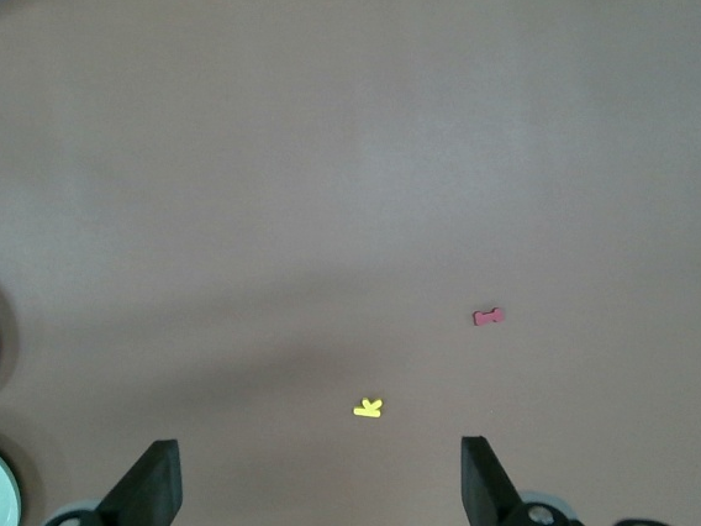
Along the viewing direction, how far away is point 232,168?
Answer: 22.5 inches
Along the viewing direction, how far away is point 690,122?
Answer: 21.9 inches
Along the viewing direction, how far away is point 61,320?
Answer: 23.4 inches
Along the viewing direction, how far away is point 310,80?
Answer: 22.1 inches
